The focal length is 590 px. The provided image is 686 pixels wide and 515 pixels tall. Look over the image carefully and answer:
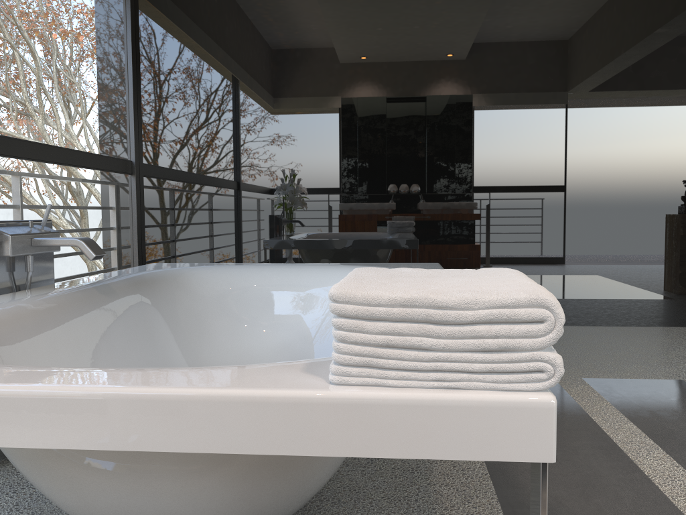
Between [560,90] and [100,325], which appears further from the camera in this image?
[560,90]

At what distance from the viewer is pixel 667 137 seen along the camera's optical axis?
3660 millimetres

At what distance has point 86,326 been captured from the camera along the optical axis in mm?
1773

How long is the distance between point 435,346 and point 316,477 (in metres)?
0.56

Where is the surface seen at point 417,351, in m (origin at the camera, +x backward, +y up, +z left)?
(-0.77, -0.13, -0.10)

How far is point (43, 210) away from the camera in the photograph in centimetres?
1287

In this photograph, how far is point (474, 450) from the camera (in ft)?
2.43

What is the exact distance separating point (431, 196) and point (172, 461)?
3.01 meters

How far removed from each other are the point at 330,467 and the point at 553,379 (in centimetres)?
62

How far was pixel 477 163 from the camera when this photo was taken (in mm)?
3770

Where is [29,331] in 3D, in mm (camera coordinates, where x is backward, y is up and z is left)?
(-1516, -204, 801)

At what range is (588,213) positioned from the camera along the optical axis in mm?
3734

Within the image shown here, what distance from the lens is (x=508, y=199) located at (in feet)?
12.4

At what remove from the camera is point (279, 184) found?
3.89 m

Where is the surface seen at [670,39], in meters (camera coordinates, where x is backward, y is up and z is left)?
(-3.62, 1.29, -2.00)

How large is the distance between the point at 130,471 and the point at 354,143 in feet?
9.97

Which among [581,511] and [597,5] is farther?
[597,5]

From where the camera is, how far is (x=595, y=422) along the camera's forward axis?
81.0 inches

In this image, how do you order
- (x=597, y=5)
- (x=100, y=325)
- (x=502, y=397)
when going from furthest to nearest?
(x=597, y=5) > (x=100, y=325) > (x=502, y=397)

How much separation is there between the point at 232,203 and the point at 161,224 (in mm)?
507

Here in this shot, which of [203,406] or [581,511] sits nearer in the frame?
[203,406]

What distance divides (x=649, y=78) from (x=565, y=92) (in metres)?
0.50

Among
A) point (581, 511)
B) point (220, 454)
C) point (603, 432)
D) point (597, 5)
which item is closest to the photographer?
point (220, 454)
